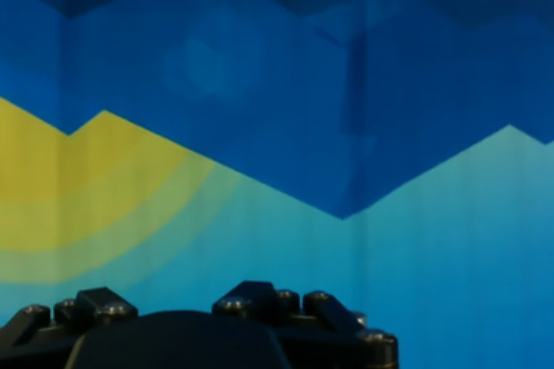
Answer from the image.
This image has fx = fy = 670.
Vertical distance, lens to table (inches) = 18.5
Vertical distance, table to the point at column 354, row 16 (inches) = 0.0
